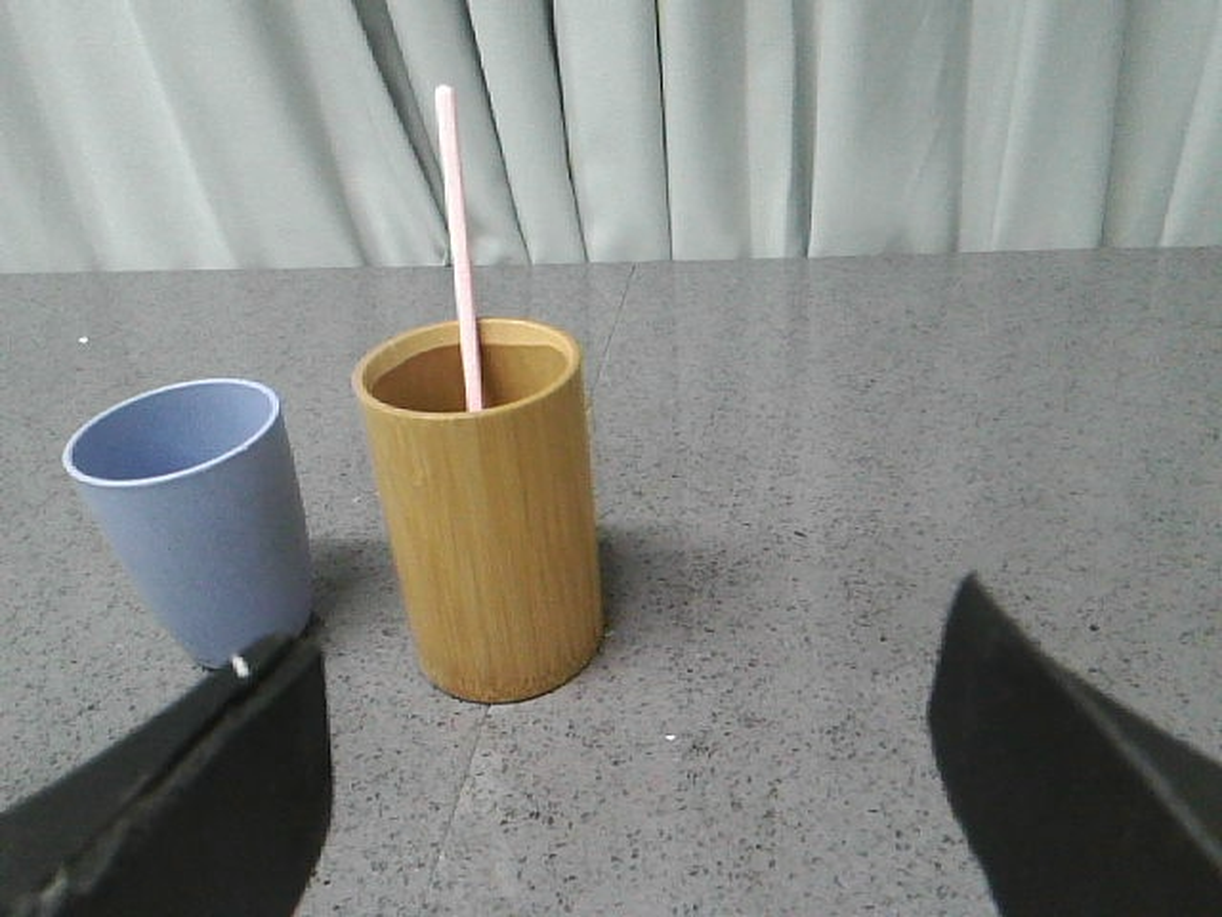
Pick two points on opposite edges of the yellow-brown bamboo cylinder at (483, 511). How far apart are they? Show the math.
True size: about 7.7 cm
Edges: (386, 521), (593, 500)
Size in pixels = sqrt((593 - 386)^2 + (521 - 500)^2) = 208 px
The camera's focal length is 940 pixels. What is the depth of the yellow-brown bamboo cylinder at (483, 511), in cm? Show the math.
Depth = focal length * true size / size in pixels = 940 * 7.7 / 208 = 34.8 cm
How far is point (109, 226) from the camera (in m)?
0.835
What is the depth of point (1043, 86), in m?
0.659
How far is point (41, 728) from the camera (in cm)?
38.0
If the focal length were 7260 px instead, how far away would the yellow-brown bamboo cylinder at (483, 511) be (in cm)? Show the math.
Depth = focal length * true size / size in pixels = 7260 * 7.7 / 208 = 268.8 cm
